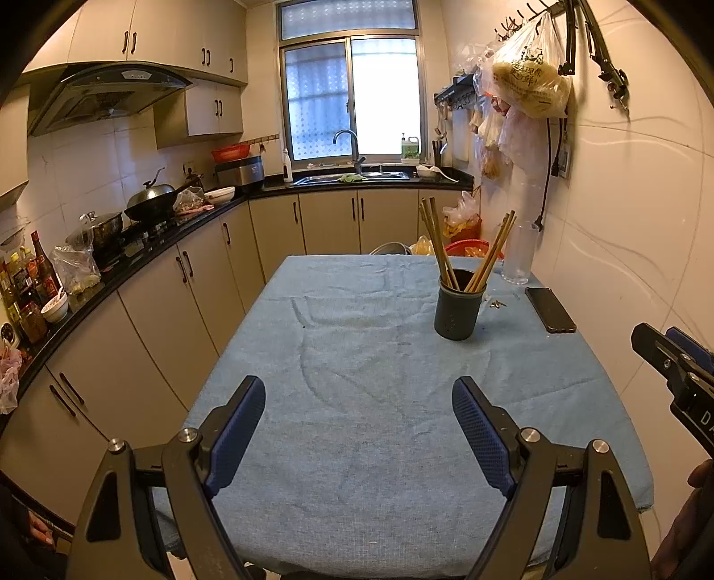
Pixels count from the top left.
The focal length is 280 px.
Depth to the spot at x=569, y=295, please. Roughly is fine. 24 in
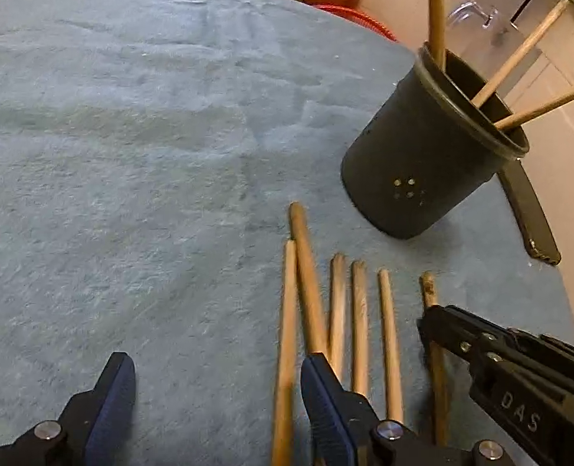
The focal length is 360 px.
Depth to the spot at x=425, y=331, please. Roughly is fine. 7 in
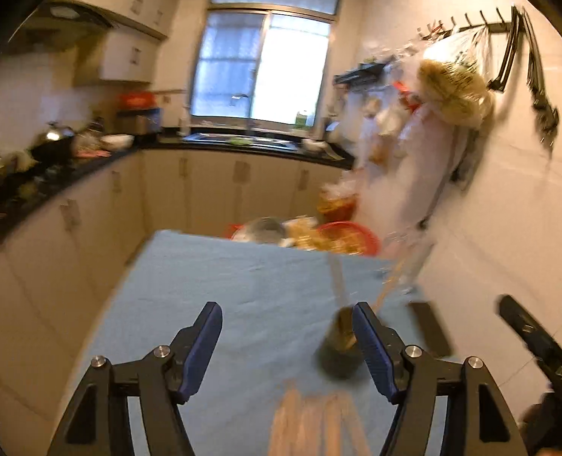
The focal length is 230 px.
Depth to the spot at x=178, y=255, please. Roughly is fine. 19 in
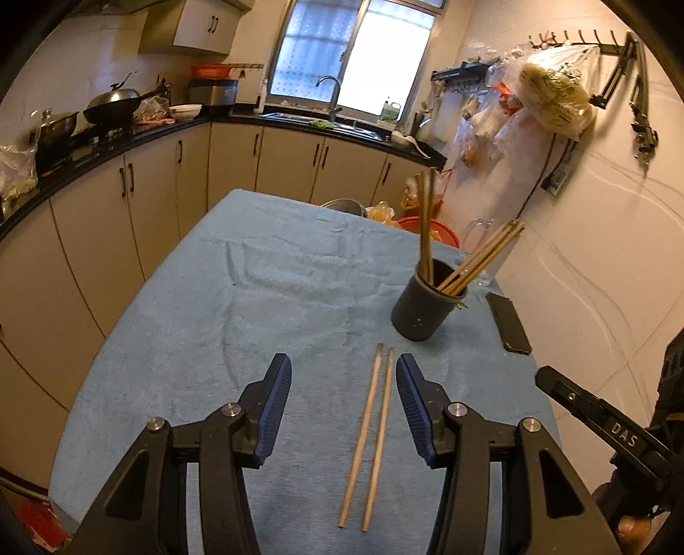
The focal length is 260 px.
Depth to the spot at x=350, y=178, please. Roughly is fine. 57 in
